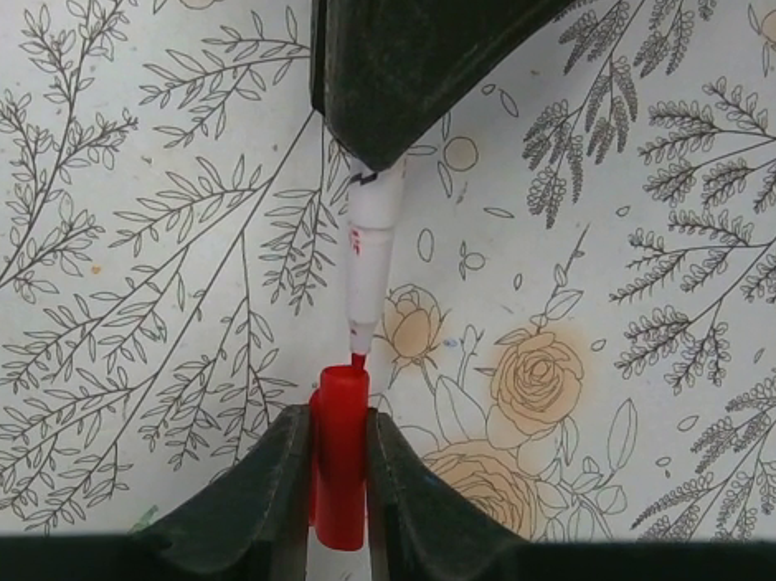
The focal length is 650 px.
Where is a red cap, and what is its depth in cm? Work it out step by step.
Pixel: (342, 396)
Endpoints: (334, 548), (341, 365)
Span in pixels = √((341 - 334)² + (548 - 365)²) = 183 px
True span ≈ 4.2 cm
Distance = focal length · true span / span in pixels = 650 · 4.2 / 183 = 14.9 cm
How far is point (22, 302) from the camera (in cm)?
15.8
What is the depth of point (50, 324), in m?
0.159
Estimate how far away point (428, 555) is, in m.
0.069
